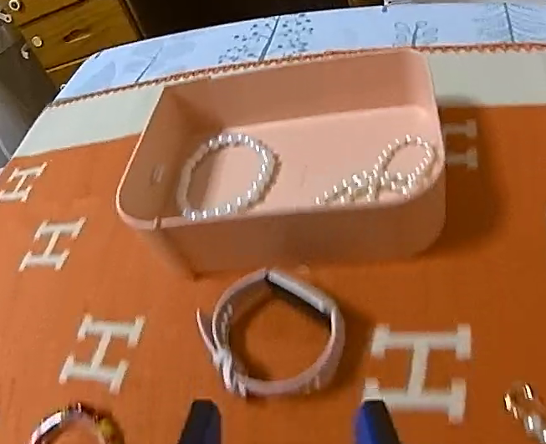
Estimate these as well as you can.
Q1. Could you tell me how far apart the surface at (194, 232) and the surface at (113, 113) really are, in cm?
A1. 23.7 centimetres

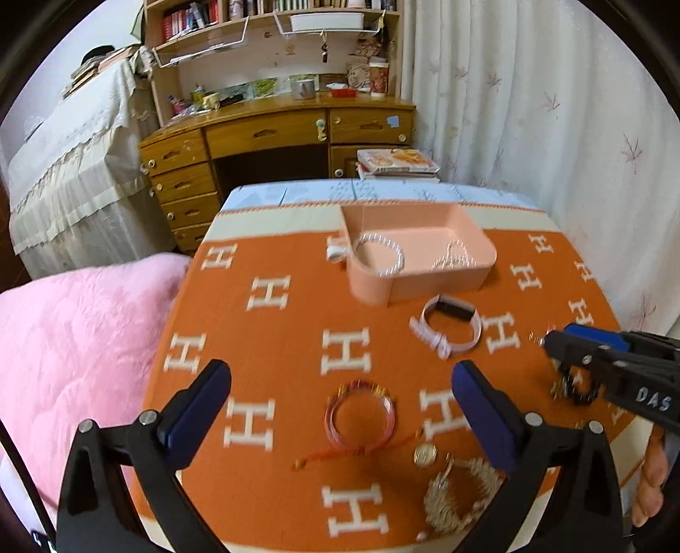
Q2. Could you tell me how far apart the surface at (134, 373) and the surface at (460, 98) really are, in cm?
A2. 110.2 centimetres

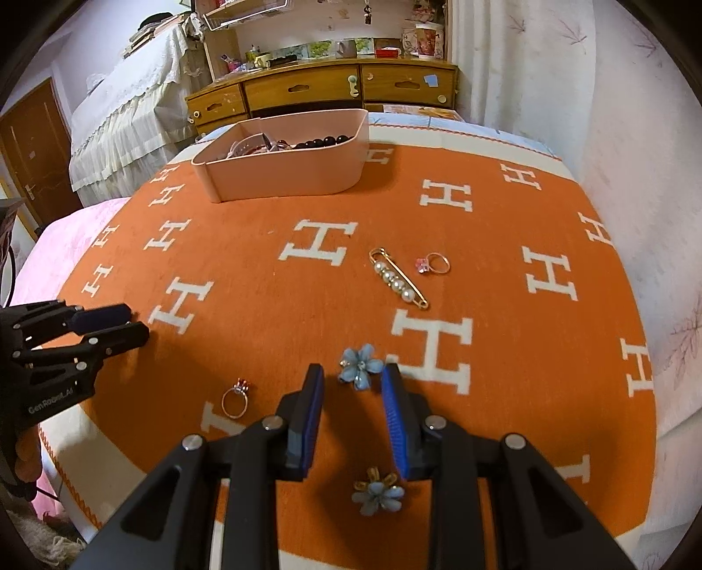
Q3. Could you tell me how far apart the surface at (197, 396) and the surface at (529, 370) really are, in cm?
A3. 18.8 centimetres

